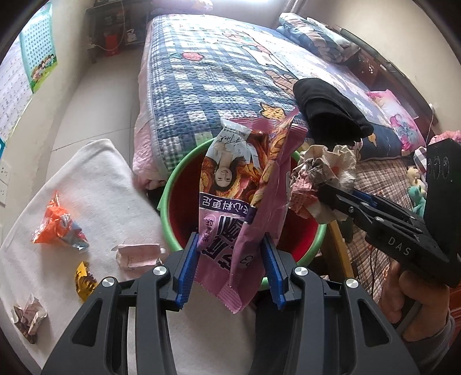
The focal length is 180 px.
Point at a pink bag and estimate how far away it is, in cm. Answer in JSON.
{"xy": [245, 167], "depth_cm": 11.3}
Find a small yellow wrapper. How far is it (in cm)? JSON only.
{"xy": [90, 283], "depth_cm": 18.4}
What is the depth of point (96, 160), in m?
0.278
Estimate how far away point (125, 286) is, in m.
0.068
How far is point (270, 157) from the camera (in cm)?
10.7
